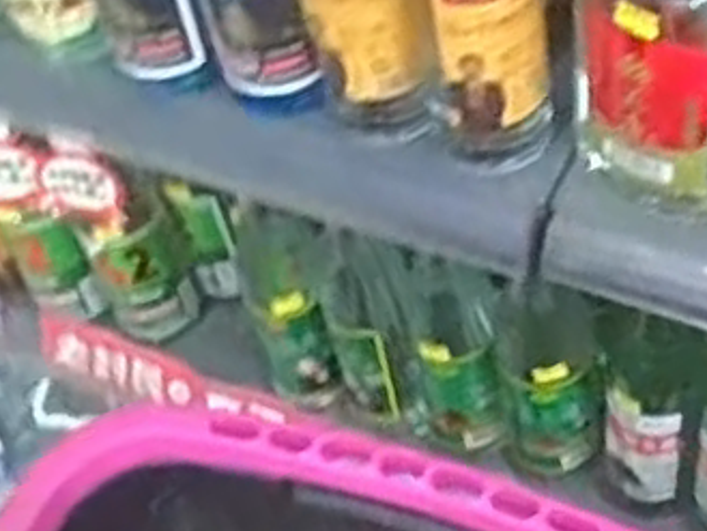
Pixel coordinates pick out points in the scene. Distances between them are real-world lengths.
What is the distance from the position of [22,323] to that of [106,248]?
183 mm

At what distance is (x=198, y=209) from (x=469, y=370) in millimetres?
248

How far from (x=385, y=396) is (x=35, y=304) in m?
0.318

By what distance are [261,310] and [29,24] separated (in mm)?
258

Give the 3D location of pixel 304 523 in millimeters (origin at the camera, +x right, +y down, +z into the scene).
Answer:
(-26, 142, 749)

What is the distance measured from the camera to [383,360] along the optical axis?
0.922 metres

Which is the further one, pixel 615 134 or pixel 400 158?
pixel 400 158

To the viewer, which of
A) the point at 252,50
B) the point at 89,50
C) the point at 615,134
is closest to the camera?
the point at 615,134

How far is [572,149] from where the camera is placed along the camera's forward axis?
0.693m

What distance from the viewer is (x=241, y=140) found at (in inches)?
31.20

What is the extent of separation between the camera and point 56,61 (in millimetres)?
812

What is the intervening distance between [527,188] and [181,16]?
210 mm

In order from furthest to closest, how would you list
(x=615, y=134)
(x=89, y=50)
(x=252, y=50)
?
(x=89, y=50) → (x=252, y=50) → (x=615, y=134)

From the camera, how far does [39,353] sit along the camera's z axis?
1148 millimetres

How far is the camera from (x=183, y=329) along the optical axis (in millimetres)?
1078

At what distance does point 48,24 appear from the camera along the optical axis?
2.563 ft

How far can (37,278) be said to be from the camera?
1.058 meters

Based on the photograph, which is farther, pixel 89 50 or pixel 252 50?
pixel 89 50

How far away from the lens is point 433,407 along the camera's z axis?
926 millimetres

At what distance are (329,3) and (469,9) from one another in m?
0.077

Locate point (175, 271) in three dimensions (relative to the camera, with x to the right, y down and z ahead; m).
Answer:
(-0.138, 0.004, 1.058)

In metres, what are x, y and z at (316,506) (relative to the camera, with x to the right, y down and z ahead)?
(-0.019, 0.130, 0.730)
